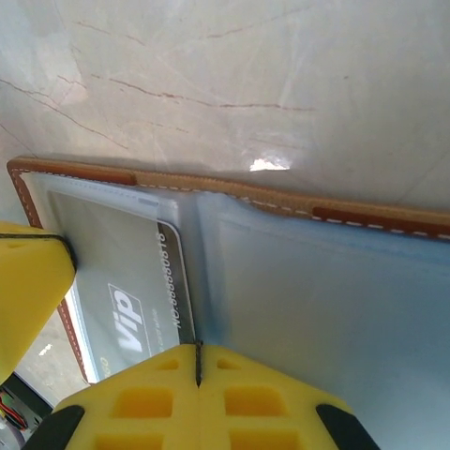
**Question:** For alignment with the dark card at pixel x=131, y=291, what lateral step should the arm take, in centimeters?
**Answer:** Left 1.9 cm

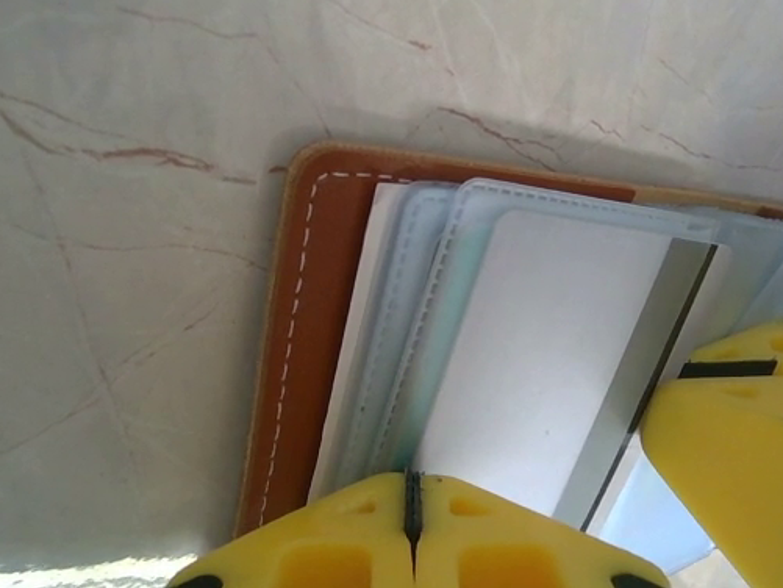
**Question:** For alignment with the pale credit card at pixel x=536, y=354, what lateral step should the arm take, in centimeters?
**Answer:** Right 2.0 cm

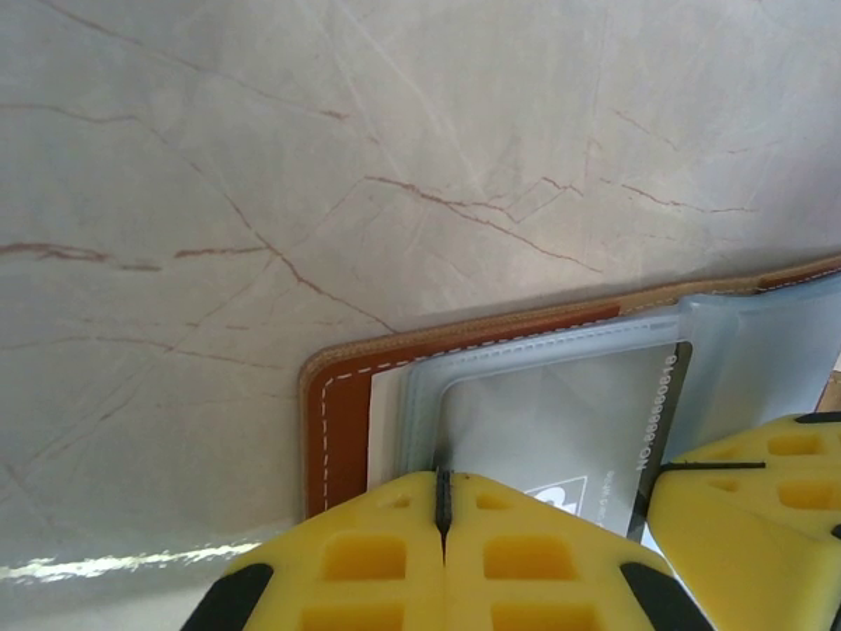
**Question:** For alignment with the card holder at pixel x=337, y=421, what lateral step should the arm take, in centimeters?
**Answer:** Left 1.6 cm

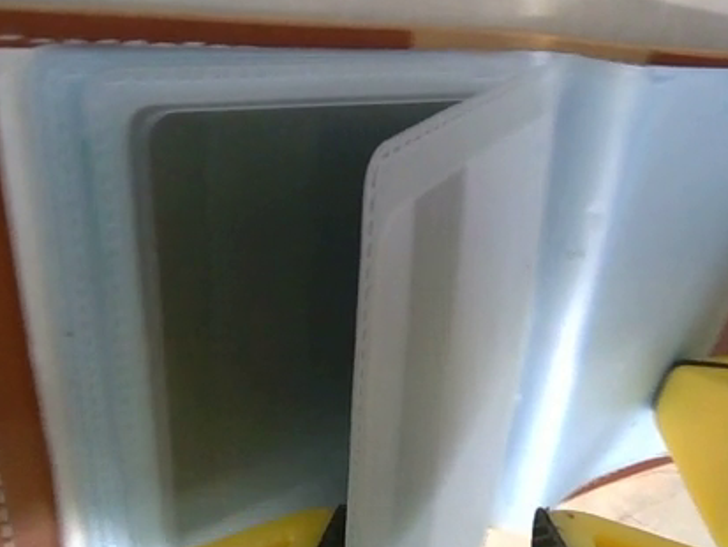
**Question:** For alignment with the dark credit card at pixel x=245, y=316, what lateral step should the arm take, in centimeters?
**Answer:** Left 2.8 cm

